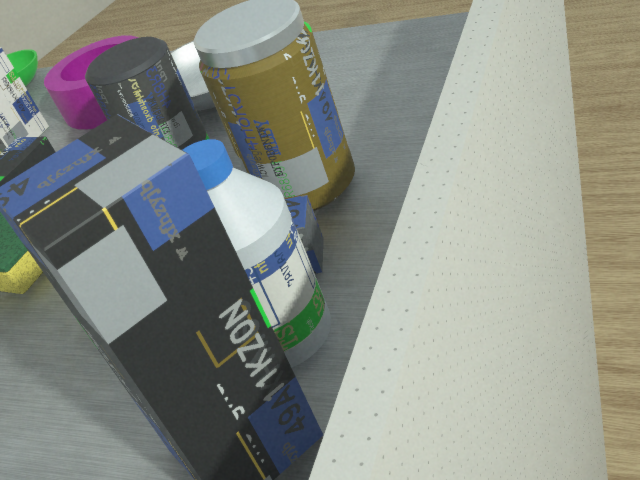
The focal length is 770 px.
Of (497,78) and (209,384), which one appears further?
(497,78)

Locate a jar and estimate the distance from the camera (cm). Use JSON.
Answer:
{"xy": [276, 99], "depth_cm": 52.3}

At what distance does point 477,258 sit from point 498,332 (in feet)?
0.221

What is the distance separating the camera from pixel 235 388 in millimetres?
373

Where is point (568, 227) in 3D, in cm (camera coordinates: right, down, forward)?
(24.8, -1.2, 76.4)

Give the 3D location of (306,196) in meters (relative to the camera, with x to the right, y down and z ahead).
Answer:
(-0.009, -0.030, 0.534)

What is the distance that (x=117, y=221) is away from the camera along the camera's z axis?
0.983 feet

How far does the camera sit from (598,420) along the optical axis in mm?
1097

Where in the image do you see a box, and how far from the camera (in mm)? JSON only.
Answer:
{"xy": [164, 299], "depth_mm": 327}

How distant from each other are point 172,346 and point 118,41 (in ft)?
1.967

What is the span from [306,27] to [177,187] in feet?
0.862

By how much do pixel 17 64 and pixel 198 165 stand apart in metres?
0.695

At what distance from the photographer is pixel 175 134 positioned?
65.8 cm

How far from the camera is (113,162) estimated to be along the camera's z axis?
12.62 inches

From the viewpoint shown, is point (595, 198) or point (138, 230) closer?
point (138, 230)

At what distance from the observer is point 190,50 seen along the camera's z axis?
0.826m

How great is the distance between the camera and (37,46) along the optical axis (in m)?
3.649

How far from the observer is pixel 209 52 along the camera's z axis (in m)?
0.512

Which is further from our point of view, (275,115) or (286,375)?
(275,115)
